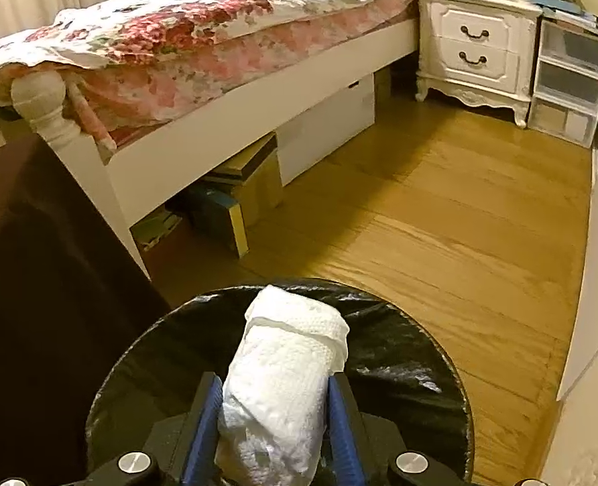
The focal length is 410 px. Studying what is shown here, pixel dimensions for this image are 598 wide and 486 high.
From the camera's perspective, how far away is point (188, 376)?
1.063 feet

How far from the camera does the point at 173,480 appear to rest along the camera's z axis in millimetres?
66

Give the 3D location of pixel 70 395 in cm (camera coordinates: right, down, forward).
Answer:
(-16.4, 10.7, 24.8)

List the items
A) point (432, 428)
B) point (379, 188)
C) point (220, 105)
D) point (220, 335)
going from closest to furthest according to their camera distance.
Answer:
point (432, 428)
point (220, 335)
point (220, 105)
point (379, 188)

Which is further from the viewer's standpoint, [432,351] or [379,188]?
[379,188]

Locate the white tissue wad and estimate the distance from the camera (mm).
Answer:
(285, 387), 106 mm

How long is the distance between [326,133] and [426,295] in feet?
2.247

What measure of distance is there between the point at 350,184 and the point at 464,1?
0.982 metres

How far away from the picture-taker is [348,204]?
121.6 cm

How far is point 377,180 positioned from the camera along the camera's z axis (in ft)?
4.281

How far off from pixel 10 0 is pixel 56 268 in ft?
9.688

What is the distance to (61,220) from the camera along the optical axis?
13.48 inches

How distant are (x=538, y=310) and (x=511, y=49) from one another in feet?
3.783

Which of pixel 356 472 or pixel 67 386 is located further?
pixel 67 386

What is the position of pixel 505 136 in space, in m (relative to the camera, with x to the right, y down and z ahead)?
(0.852, -0.456, 1.523)

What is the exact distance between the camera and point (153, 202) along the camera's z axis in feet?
2.798

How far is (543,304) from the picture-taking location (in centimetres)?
86.6

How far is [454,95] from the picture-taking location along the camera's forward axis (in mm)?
1698
